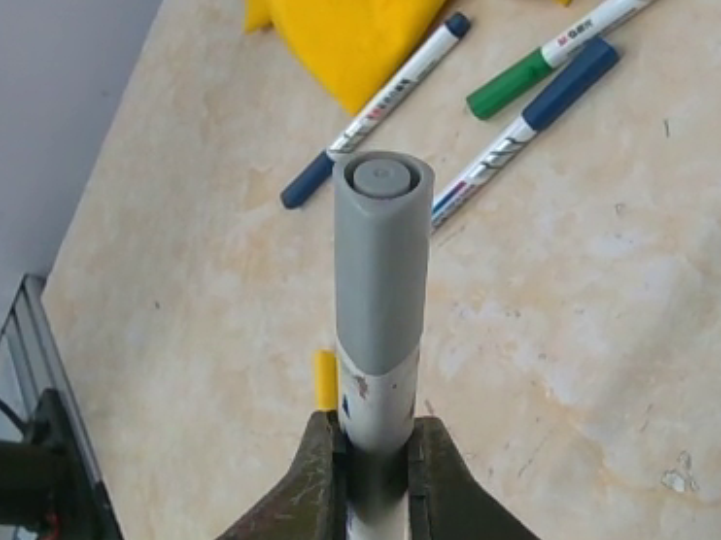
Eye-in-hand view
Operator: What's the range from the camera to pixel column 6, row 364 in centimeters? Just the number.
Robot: 80.8
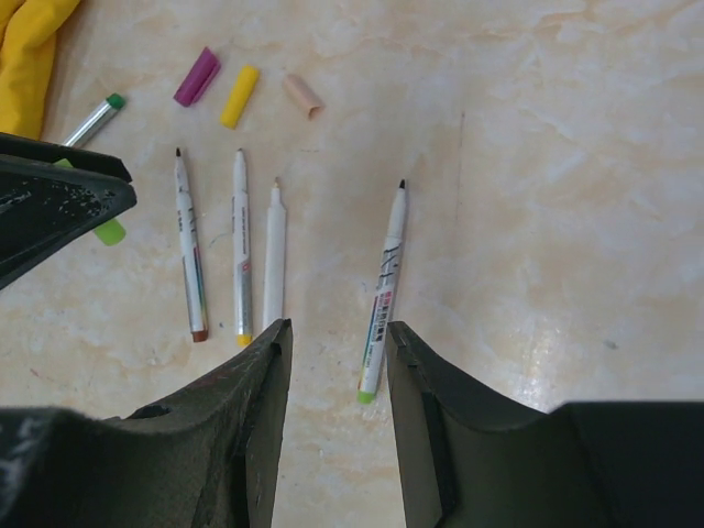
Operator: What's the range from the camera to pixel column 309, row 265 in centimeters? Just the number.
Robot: 27.7
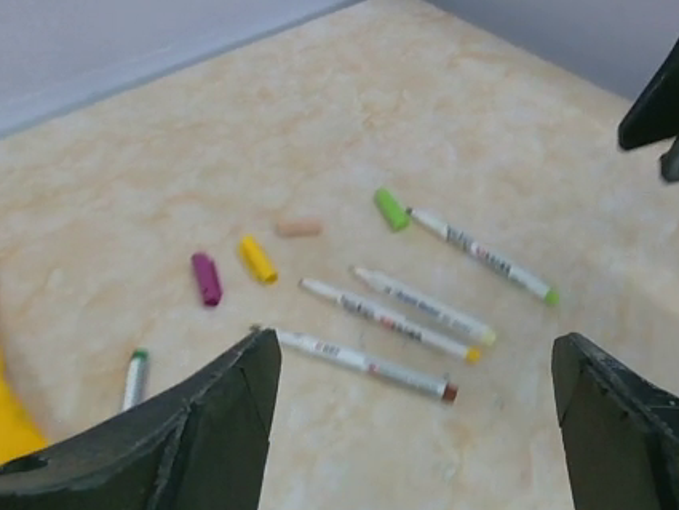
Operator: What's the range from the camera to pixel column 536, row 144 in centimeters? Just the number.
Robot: 56.0
